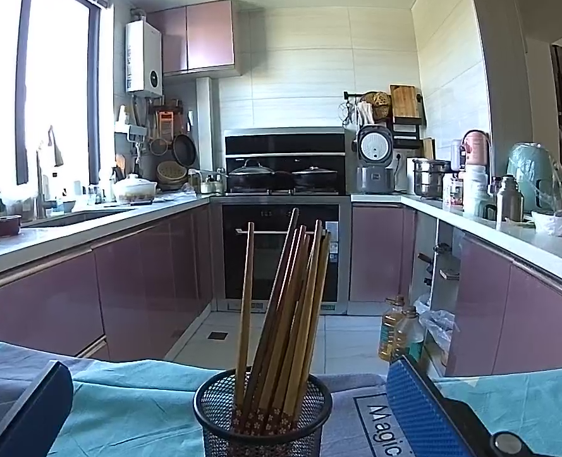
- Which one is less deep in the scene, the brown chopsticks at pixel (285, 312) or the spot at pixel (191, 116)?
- The brown chopsticks at pixel (285, 312), by the look of it.
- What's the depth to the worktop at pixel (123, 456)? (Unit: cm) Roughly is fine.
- 27 cm or so.
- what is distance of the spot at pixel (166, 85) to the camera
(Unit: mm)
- I'd estimate 2900 mm.
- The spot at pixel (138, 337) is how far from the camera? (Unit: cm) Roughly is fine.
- The depth is 147 cm.
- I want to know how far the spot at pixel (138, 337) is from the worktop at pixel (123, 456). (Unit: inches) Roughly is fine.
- ~51 in
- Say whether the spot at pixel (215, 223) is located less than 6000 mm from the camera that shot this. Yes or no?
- Yes.
